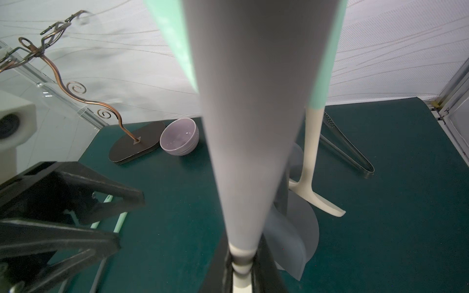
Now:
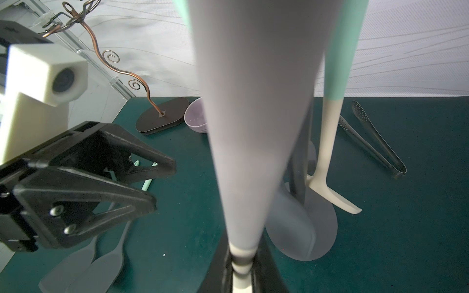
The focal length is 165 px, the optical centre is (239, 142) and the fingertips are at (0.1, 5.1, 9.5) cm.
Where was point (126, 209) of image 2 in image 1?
[86, 254]
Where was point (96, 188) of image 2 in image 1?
[47, 237]
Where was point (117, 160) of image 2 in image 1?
[78, 200]
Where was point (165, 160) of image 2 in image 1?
[131, 193]
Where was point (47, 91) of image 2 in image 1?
out of view
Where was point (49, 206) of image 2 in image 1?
out of view
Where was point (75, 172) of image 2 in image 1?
[21, 223]
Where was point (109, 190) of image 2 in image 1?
[63, 236]
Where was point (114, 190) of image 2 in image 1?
[69, 236]
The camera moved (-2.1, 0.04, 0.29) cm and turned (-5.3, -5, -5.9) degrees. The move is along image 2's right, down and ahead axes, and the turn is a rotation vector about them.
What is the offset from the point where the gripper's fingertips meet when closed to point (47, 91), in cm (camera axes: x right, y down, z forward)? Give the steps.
Same point in image 1: out of view, so can't triangulate
Depth by eye ≈ 10.8 cm
Right of the camera ≈ -12.7 cm
Down from the camera ≈ -3.1 cm
From the fingertips = (right, down, depth) - fingertips = (-12.7, -3.1, 10.8) - (0.1, 5.1, 9.5) = (-12.8, -8.2, 1.3) cm
Would the fingertips close on that exact spot? no
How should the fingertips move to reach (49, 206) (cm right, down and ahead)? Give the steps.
Same point in image 1: out of view, so can't triangulate
Depth by eye ≈ 12.0 cm
Right of the camera ≈ -13.9 cm
Down from the camera ≈ 4.3 cm
From the fingertips = (right, down, depth) - fingertips = (-13.9, 4.3, 12.0) - (0.1, 5.1, 9.5) = (-14.0, -0.8, 2.5) cm
Would the fingertips close on that exact spot? no
